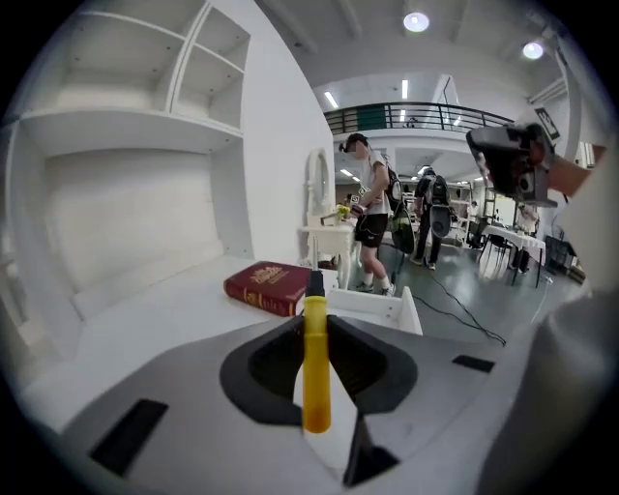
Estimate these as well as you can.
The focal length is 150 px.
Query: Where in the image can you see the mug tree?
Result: Not in the image
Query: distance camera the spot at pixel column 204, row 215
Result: 601 mm
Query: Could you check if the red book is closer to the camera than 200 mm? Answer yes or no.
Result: No
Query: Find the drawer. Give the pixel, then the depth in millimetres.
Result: column 386, row 310, 411 mm
